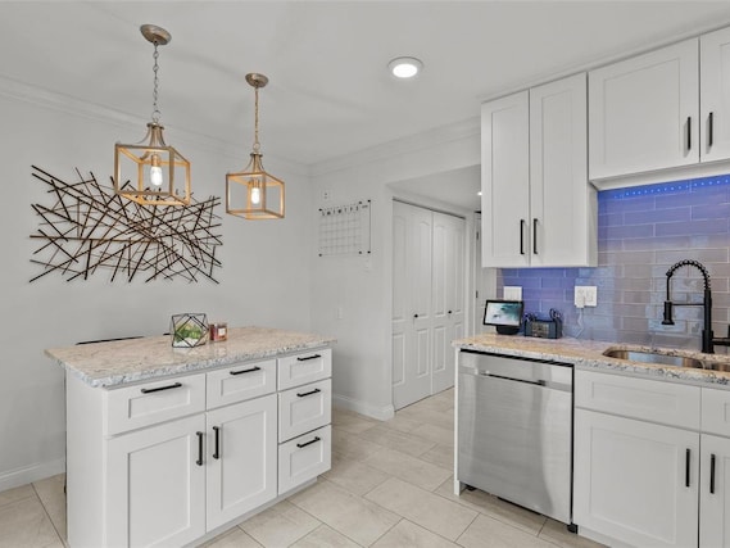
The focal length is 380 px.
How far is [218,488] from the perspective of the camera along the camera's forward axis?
1.99m

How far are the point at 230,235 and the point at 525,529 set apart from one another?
321cm

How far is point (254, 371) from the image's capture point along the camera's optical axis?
2134 millimetres

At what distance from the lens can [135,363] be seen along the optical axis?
1.78 metres

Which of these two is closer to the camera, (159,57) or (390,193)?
(159,57)

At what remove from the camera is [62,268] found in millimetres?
2766

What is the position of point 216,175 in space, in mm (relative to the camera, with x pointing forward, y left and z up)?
(3603, 1371, 912)

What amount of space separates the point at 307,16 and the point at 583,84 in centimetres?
160

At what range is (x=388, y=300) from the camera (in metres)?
3.72

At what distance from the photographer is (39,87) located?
2.63 metres

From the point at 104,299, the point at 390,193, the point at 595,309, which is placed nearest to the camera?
the point at 595,309

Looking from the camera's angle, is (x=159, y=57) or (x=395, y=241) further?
(x=395, y=241)

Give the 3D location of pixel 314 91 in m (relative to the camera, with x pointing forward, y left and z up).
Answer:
(2.63, 0.34, 1.24)

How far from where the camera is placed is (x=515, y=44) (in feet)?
6.68

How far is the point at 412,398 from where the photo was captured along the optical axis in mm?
4120

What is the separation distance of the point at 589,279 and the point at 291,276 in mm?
2846

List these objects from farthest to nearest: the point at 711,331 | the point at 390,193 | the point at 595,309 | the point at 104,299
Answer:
the point at 390,193 > the point at 104,299 > the point at 595,309 > the point at 711,331

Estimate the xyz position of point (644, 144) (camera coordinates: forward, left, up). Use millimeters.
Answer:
(2009, -1504, 695)

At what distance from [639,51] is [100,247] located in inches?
146

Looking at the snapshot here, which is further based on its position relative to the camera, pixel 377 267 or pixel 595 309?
pixel 377 267

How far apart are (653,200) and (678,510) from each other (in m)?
1.66

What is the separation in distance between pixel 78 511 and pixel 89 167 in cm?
226

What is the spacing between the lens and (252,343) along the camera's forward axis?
2.34 m
